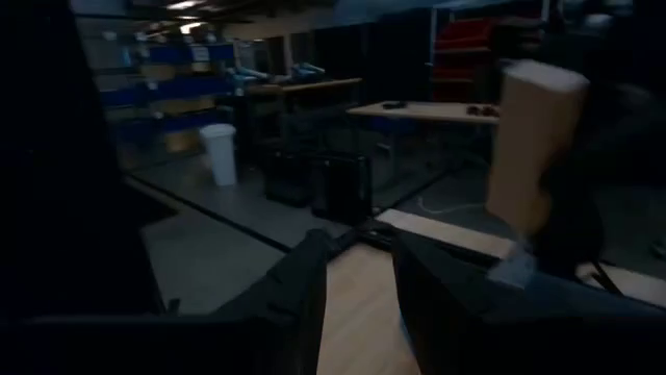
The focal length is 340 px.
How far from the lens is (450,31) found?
12.325ft

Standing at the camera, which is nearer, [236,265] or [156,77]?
[236,265]

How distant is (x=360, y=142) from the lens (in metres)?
3.84

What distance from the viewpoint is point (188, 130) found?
470.4 cm

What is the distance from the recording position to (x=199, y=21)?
187.70 inches

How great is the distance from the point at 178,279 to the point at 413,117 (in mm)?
2155

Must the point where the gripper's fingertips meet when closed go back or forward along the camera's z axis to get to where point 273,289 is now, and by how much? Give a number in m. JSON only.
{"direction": "back", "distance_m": 0.043}

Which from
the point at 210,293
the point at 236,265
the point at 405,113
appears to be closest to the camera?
the point at 210,293

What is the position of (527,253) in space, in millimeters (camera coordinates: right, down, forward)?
(342, 113, 595)

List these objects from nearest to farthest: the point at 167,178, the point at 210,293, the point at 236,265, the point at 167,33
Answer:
the point at 210,293 → the point at 236,265 → the point at 167,178 → the point at 167,33

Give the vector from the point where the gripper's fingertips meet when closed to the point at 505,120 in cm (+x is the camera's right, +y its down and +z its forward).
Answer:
(6.3, -4.9, 3.5)

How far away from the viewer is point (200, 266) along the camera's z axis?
2.28m

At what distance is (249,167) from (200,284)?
216.4 centimetres

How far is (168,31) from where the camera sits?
14.688 feet

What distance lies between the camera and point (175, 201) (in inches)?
134.90

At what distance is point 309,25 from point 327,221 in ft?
11.16

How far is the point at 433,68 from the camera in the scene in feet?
12.71

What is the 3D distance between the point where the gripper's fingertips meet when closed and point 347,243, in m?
0.62

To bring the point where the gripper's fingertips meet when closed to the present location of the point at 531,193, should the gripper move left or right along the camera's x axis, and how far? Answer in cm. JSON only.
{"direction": "right", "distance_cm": 7.7}

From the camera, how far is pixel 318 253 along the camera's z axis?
0.09 m

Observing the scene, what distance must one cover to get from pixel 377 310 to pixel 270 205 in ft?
8.97

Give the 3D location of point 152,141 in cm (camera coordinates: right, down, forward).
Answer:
(-245.4, -65.9, 449.4)

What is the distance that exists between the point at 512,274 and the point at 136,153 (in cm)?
491.4

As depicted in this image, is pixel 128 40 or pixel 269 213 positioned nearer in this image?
pixel 269 213

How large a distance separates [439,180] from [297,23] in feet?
10.61

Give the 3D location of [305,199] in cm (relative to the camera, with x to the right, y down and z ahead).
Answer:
(-27.3, 8.4, 308.9)

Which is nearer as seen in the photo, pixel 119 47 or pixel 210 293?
pixel 210 293
